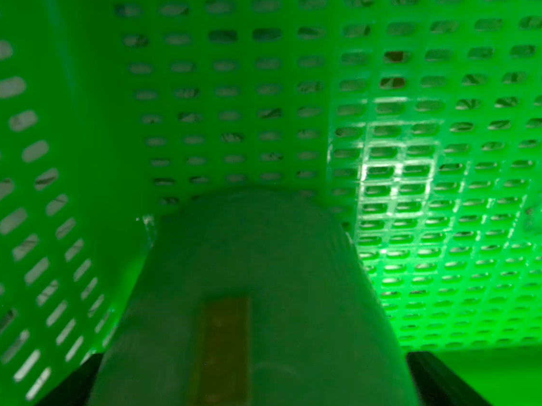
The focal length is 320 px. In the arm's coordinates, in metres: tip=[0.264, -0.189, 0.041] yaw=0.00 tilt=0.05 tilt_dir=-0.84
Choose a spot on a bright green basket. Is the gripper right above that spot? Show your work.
Bright green basket: at (485, 71)
Spot straight below the gripper: (267, 264)
Offset right in the image ≈ 0.066 m
Offset up in the image ≈ 0.072 m
Image right, in the arm's axes = (cos(yaw), sin(yaw)) = (cos(0.00), sin(0.00)) = (1.000, 0.000)
Image up, in the arm's axes = (-sin(yaw), cos(yaw)) = (0.000, 1.000)
Move = offset right × image right + offset up × image up = 0.066 × (1.000, 0.000) + 0.072 × (0.000, 1.000) = (0.066, 0.072) m
New position = tip + move = (0.264, -0.189) + (0.066, 0.072) = (0.330, -0.117) m
Length of the move = √(0.066² + 0.072²) = 0.098 m
Lined up (within 0.02 m)? 0.098 ≥ 0.02, so no
